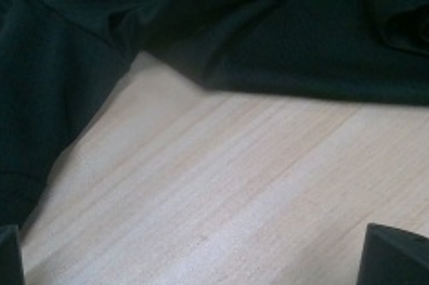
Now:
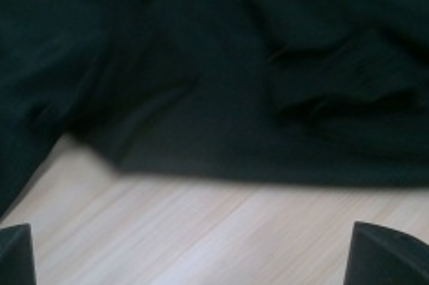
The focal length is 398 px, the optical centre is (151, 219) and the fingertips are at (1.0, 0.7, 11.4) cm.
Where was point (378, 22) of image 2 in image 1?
out of view
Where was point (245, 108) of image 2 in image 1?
[344, 20]
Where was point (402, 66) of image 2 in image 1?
out of view
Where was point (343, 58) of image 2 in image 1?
out of view
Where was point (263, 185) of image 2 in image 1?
[367, 103]
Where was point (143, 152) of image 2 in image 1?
[231, 67]
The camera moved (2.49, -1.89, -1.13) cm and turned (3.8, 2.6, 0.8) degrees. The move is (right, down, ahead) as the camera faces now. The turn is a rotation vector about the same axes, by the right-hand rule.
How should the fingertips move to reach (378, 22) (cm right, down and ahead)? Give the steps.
In image 1: out of view, so can't triangulate
Depth by eye ~ 19.1 cm
Right of the camera ~ 11.0 cm
Down from the camera ~ -9.6 cm
Offset = (right, down, depth) - fingertips = (11.0, -9.6, 19.1) - (1.0, 0.7, 11.4) = (10.0, -10.3, 7.7) cm
If I closed now, would that point be between the fingertips? no
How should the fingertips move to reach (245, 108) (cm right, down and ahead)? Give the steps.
In image 1: (344, 20)
Lens distortion: small
Corrected for the turn = (344, 20) rotated by (-3.8, -2.6, -0.8) degrees = (314, 53)
Parallax in x = 314 - 245 = 69 px
Pixels from centre = 314 - 151 = 163 px
Depth = (focal length * move right - pixels from centre * move ahead) / parallax = (398 * 2.49 - 163 * (-1.13)) / 69 = (991.02 - (-184.19)) / 69 = 1175.21 / 69 = 17.0 cm
Right of the camera = (x - centre x) * depth / focal length = (245 - 151) * 17.0 / 398 = 4.0 cm
Down from the camera = (y - centre y) * depth / focal length = (108 - 219) * 17.0 / 398 = -4.7 cm
Offset = (right, down, depth) - fingertips = (4.0, -4.7, 17.0) - (1.0, 0.7, 11.4) = (3.0, -5.4, 5.6) cm
If I closed now, would that point be between the fingertips? no
